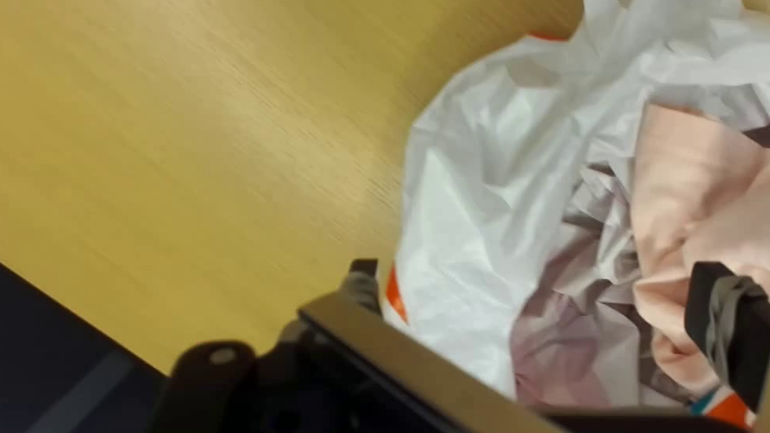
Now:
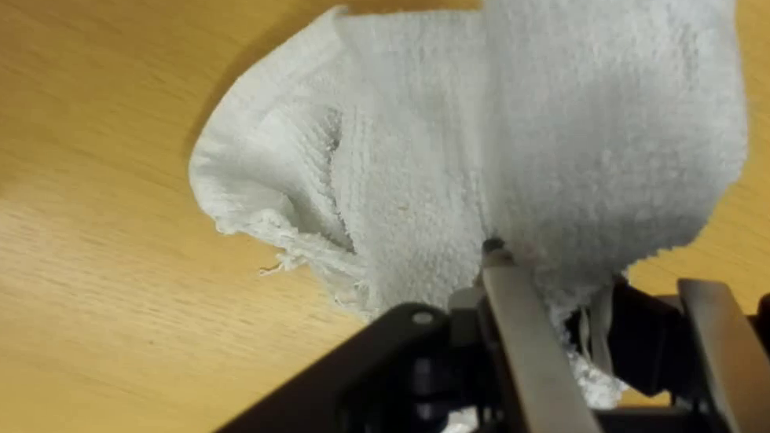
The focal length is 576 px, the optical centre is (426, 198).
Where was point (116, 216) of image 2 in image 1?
out of view
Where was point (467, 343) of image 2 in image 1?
on the gripper
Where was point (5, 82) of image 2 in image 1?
out of view
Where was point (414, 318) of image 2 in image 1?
on the gripper
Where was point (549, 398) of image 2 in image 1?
on the gripper
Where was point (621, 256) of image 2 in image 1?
moved
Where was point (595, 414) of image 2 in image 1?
on the gripper
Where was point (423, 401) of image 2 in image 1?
on the gripper
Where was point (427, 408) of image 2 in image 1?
on the gripper
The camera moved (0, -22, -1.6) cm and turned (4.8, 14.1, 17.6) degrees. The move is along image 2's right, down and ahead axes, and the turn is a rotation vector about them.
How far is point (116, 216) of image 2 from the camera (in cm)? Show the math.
In image 1: out of view, so can't triangulate
Depth by eye ≈ 29.2 cm
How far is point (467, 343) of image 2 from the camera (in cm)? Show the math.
In image 1: it moves with the camera, so can't triangulate
Depth by eye ≈ 11.9 cm
